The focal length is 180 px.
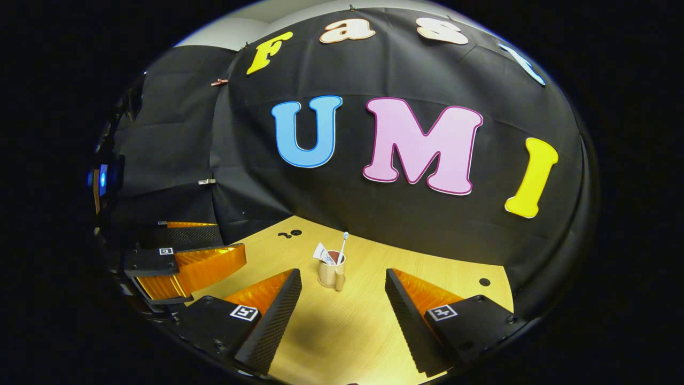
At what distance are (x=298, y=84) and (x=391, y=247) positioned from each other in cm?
88.1

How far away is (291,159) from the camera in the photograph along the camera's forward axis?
0.674 m

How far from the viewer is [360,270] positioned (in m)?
0.575

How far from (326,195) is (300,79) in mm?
571

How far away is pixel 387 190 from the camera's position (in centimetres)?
56.7

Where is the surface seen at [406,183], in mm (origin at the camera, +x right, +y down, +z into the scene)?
(209, -51, 525)

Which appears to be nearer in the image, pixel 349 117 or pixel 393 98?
pixel 393 98

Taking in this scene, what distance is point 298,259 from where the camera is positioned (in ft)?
2.079

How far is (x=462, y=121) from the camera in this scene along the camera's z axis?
374 mm

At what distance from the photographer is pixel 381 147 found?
518 millimetres

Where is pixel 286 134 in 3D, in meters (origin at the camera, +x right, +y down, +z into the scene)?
(-0.226, -0.290, 0.639)

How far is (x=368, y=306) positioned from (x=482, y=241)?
0.469m

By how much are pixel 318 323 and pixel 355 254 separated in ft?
1.204

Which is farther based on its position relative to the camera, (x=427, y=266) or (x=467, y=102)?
(x=427, y=266)

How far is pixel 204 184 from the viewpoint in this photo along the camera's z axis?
77.2cm

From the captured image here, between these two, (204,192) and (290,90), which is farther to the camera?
(204,192)

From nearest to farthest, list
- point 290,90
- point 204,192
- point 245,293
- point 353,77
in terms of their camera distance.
point 245,293
point 353,77
point 290,90
point 204,192

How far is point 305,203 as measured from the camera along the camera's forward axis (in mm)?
787

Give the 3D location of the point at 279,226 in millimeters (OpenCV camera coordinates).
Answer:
(-335, 181, 883)

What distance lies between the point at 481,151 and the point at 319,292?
70.5 centimetres

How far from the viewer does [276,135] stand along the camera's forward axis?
0.657 metres

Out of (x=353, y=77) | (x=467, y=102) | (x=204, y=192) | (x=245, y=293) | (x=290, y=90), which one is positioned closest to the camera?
(x=245, y=293)

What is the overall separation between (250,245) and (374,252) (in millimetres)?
571
